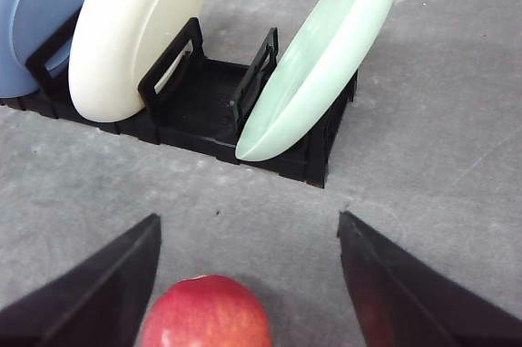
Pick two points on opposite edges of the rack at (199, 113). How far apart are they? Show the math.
Real span ≈ 12.9 cm
Edge pixels: (160, 142), (191, 18)
Span in pixels = √((191 - 160)² + (142 - 18)²) = 128 px
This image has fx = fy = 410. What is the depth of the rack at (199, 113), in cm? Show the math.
Depth = focal length · real span / span in pixels = 410 · 12.9 / 128 = 41.3 cm
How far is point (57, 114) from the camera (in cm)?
45.4
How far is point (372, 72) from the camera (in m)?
0.437
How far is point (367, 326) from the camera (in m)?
0.102
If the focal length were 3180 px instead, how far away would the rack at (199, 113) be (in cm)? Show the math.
Depth = focal length · real span / span in pixels = 3180 · 12.9 / 128 = 320.5 cm
